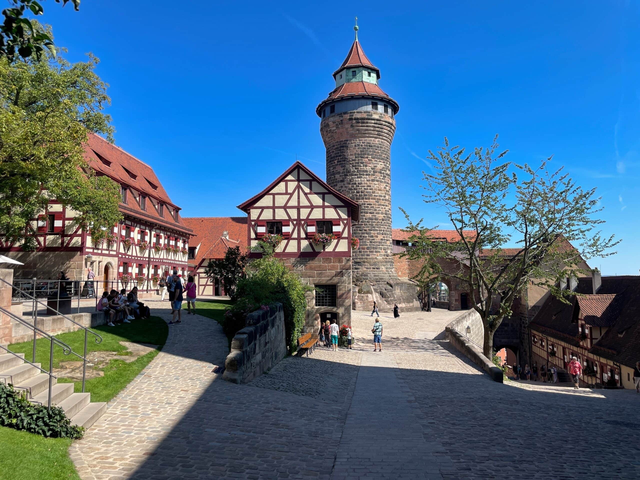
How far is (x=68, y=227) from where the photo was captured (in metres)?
22.4

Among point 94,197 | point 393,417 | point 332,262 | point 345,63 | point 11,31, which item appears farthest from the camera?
point 345,63

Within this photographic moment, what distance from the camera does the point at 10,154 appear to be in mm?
13062

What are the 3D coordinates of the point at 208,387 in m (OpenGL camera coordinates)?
(-2.22, -2.92, -8.71)

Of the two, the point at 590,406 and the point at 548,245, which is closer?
the point at 590,406

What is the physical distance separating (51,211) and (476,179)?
21.3 meters

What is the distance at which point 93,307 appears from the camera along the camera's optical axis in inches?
656

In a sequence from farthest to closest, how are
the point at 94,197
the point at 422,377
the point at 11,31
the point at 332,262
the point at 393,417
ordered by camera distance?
1. the point at 332,262
2. the point at 94,197
3. the point at 422,377
4. the point at 393,417
5. the point at 11,31

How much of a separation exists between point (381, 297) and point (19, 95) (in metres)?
24.2

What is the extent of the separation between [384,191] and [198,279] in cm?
1715

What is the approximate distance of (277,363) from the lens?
44.5 feet

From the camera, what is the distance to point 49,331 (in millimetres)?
11062

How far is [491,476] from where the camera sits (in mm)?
5438

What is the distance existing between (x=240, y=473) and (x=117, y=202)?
17111mm

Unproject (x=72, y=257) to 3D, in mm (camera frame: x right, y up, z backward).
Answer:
(-12509, -903, -22172)

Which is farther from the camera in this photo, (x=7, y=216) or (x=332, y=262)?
(x=332, y=262)

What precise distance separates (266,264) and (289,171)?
19.6 feet

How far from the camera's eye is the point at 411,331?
993 inches

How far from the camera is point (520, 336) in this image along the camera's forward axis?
126ft

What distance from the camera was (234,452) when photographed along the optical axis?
5.82 m

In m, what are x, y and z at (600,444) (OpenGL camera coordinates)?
(4.45, -3.25, -6.97)

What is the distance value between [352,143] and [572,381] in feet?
68.9

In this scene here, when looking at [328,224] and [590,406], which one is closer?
[590,406]
